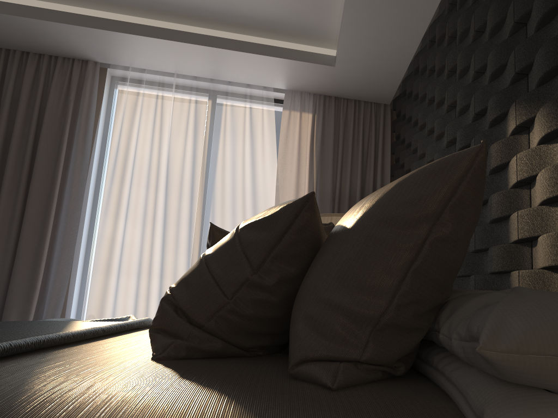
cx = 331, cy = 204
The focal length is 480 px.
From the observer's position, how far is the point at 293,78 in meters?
3.91

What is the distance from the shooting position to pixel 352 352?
35.6 inches

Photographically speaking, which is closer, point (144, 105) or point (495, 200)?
point (495, 200)

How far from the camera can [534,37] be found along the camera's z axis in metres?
1.62

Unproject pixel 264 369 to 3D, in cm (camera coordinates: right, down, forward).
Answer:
(-14, 35, 101)

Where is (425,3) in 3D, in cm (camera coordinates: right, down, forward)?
(56, -119, 283)

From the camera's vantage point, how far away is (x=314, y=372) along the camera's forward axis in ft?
2.85

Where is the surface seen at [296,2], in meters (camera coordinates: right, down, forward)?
(-0.24, -1.35, 3.19)

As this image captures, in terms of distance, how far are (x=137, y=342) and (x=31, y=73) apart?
3187 millimetres

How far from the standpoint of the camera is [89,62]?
3.78 metres

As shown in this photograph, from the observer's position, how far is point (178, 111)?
12.8 feet

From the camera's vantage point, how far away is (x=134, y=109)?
3.85 meters

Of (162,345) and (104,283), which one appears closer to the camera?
(162,345)

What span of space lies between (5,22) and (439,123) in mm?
3018

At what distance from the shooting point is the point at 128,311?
3.61 meters

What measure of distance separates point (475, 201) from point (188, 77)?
352 cm

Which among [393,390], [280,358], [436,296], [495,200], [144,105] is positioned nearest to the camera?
[393,390]

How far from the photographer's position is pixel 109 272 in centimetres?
364

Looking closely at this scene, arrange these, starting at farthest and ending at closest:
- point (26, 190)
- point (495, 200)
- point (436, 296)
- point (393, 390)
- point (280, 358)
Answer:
point (26, 190) > point (495, 200) > point (280, 358) > point (436, 296) > point (393, 390)

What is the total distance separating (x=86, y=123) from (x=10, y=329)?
106 inches

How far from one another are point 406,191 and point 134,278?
321 centimetres

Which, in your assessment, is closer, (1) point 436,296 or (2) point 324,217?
(1) point 436,296

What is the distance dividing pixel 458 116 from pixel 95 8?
2689 mm
